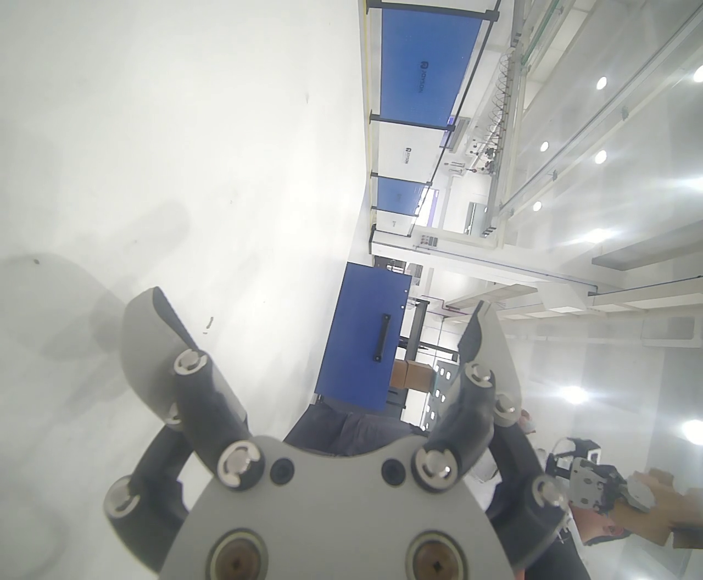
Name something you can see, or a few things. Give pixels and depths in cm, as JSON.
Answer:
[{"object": "black handle", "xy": [381, 338], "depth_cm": 75.6}]

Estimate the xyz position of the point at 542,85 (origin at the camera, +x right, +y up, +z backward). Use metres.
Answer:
(4.171, 4.222, -5.042)

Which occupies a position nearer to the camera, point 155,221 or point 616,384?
point 155,221

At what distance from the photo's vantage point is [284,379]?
14.71 inches

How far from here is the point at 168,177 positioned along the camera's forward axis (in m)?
0.113

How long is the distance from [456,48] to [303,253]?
342.1cm

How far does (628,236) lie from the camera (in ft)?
13.342

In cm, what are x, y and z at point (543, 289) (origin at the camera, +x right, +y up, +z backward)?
(410.3, 1.1, -520.7)

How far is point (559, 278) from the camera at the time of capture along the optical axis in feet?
17.064

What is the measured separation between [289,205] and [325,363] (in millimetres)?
594

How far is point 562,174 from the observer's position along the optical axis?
494.3 centimetres

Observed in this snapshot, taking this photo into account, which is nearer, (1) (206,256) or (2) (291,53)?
(1) (206,256)

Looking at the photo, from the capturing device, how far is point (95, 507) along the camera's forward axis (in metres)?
0.108

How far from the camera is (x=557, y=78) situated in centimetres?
465.7

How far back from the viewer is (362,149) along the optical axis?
538 mm

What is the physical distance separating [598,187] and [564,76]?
2.210m

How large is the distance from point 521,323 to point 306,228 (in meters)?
7.746

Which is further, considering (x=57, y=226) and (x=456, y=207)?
(x=456, y=207)
